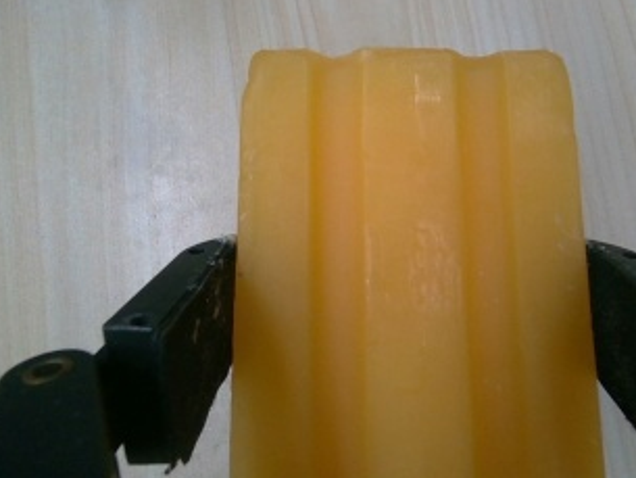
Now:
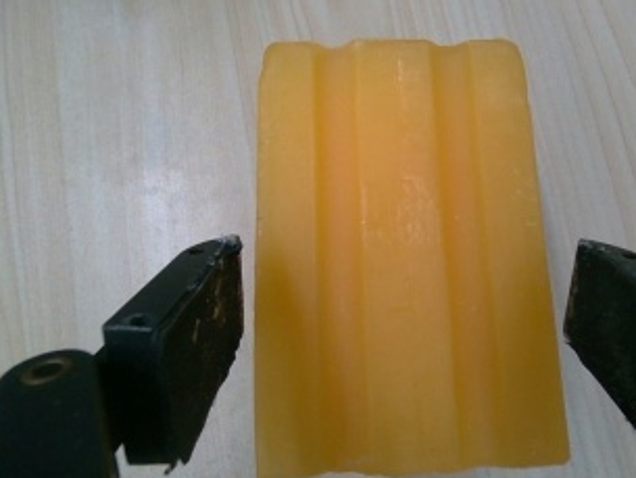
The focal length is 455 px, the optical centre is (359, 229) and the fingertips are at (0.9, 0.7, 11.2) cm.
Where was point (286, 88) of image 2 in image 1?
[276, 109]
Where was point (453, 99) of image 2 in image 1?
[481, 125]
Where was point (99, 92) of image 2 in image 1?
[76, 84]
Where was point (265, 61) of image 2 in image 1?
[251, 73]
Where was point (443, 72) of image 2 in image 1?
[469, 89]
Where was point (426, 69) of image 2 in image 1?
[449, 87]
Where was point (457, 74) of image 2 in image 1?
[487, 92]
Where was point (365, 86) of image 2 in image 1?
[374, 108]
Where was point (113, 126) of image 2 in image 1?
[92, 122]
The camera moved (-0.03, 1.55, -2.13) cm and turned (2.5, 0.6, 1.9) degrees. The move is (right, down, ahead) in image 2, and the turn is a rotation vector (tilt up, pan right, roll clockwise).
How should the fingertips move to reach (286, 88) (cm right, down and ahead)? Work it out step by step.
Match in image 1: (276, 109)
Lens distortion: small
Corrected for the turn = (276, 109) rotated by (-2.5, -0.6, -1.9) degrees = (268, 133)
Disparity in y = 133 - 88 = 45 px
Pixels from centre = 133 - 229 = -96 px
Depth = (focal length × move down - pixels from centre × move ahead) / disparity = (455 × 1.55 - (-96) × (-2.13)) / 45 = (705.25 - 204.48) / 45 = 500.77 / 45 = 11.1 cm
Right of the camera = (x - centre x) × depth / focal length = (286 - 359) × 11.1 / 455 = -1.8 cm
Down from the camera = (y - centre y) × depth / focal length = (88 - 229) × 11.1 / 455 = -3.4 cm
From the fingertips = (right, down, depth) - fingertips = (-1.8, -3.4, 11.1) - (0.9, 0.7, 11.2) = (-2.7, -4.1, -0.1) cm
If I closed now, would that point be between the fingertips? no
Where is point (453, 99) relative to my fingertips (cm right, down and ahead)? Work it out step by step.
Match in image 1: (481, 125)
Lens distortion: small
Corrected for the turn = (481, 125) rotated by (-2.5, -0.6, -1.9) degrees = (472, 142)
Disparity in y = 142 - 99 = 43 px
Pixels from centre = 142 - 229 = -87 px
Depth = (focal length × move down - pixels from centre × move ahead) / disparity = (455 × 1.55 - (-87) × (-2.13)) / 43 = (705.25 - 185.31) / 43 = 519.94 / 43 = 12.1 cm
Right of the camera = (x - centre x) × depth / focal length = (453 - 359) × 12.1 / 455 = 2.5 cm
Down from the camera = (y - centre y) × depth / focal length = (99 - 229) × 12.1 / 455 = -3.5 cm
From the fingertips = (right, down, depth) - fingertips = (2.5, -3.5, 12.1) - (0.9, 0.7, 11.2) = (1.6, -4.2, 0.9) cm
If I closed now, would that point be between the fingertips? no
